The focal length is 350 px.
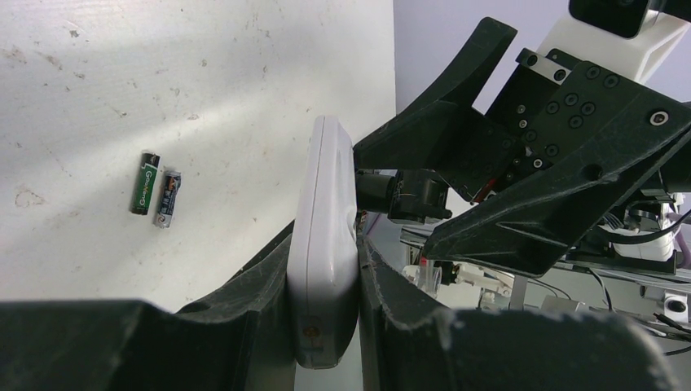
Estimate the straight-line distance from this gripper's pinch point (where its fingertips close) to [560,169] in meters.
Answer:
0.108

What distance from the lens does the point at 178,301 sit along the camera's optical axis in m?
0.289

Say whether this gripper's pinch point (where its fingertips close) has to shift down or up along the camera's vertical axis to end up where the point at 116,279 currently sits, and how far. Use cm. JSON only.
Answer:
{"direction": "down", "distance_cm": 3.8}

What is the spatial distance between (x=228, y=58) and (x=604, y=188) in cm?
28.7

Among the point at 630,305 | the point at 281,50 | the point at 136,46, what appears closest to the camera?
the point at 136,46

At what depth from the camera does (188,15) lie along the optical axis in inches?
10.32

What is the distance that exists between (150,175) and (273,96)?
0.164 meters

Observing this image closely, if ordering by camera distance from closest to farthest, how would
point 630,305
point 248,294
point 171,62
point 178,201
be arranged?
point 248,294 < point 171,62 < point 178,201 < point 630,305

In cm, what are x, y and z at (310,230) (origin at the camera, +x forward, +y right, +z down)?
(11.1, -1.1, 1.0)

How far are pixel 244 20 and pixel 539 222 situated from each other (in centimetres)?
29.0

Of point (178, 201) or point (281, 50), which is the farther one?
point (281, 50)

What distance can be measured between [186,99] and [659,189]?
1.088 feet

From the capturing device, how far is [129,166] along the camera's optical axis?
237 millimetres

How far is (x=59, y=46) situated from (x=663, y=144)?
0.984ft

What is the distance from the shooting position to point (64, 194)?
20.4 centimetres

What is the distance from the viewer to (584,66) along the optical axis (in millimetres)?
180

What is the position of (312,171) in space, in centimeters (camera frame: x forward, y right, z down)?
(14.2, -1.2, -1.1)

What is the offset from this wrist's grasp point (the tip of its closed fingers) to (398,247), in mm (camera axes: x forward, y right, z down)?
(752, 144, 104)

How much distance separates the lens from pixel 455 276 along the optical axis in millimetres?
1498

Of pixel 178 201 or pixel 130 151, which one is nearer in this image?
pixel 130 151

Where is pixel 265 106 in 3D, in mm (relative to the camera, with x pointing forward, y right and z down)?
(356, -79, -95)

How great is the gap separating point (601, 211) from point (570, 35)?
0.338 feet

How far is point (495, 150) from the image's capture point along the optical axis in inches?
8.56

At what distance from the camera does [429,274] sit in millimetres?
1017

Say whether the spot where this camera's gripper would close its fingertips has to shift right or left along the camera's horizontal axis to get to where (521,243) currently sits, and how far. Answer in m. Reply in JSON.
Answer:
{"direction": "right", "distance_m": 0.100}

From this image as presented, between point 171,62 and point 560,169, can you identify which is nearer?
point 560,169

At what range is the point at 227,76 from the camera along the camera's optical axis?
30.6cm
